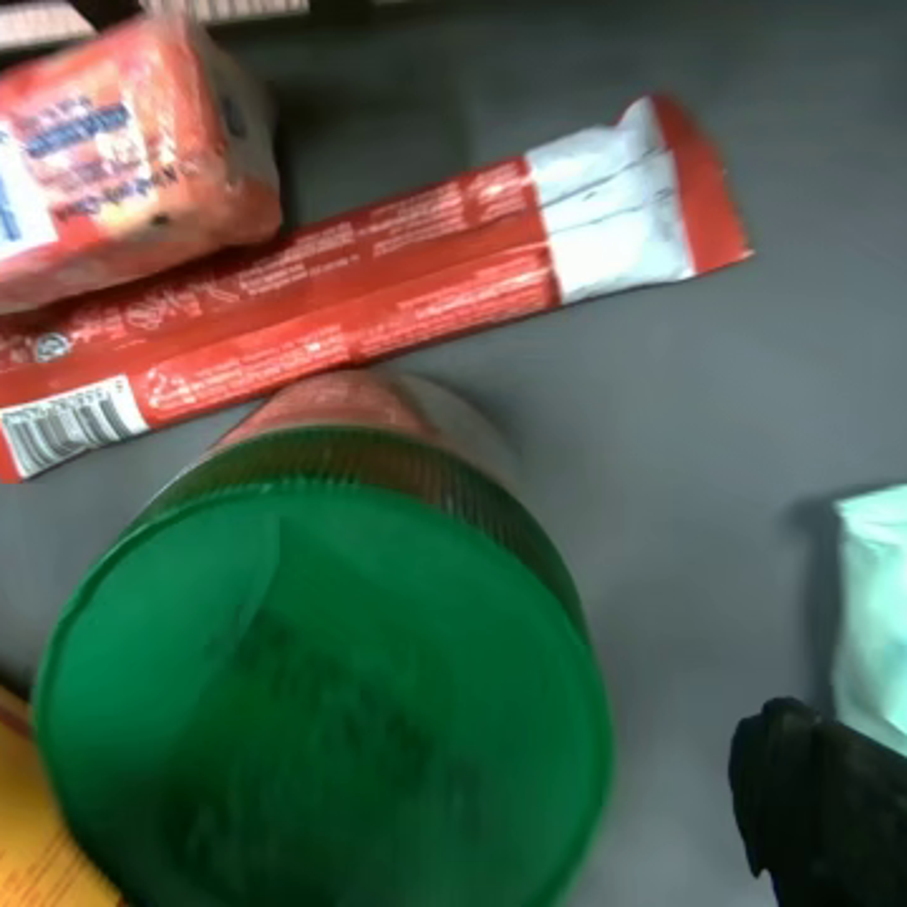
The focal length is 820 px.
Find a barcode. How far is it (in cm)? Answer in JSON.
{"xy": [71, 424], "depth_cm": 16.2}
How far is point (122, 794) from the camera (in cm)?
9.3
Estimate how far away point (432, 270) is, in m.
0.15
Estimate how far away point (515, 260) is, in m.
0.15
